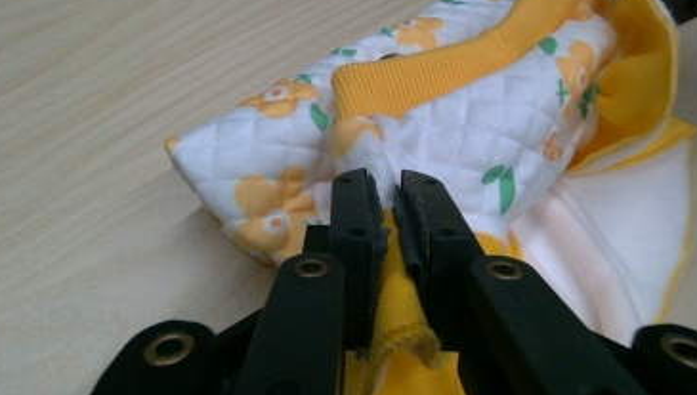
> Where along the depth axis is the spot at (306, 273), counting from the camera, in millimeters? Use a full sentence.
The z-distance from the camera to the spot at (306, 273) is 72 mm.
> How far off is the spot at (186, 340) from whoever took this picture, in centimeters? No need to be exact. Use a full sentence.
Measured from the camera, the spot at (186, 340) is 6 cm away.
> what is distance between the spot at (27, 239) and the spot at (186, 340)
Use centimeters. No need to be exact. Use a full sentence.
The real-world distance between the spot at (27, 239) and the spot at (186, 340) is approximately 12 cm.
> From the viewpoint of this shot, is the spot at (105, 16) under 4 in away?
No.
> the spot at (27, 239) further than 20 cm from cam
No.
